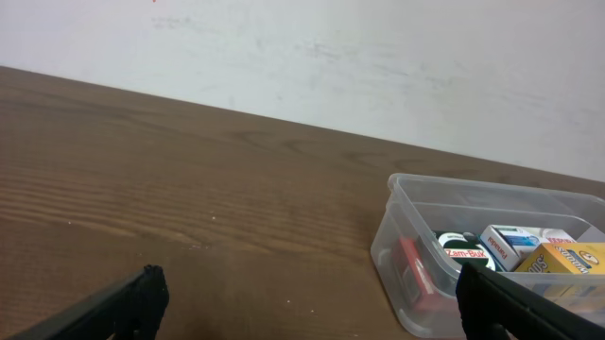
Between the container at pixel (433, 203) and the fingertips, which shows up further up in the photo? the container at pixel (433, 203)
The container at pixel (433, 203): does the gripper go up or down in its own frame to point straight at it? down
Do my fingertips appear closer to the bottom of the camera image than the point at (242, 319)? no
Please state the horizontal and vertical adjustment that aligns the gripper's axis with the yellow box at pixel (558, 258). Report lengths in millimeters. 233 to the right, 123 down
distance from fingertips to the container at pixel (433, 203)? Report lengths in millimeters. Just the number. 289
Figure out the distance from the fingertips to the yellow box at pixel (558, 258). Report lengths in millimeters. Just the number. 301
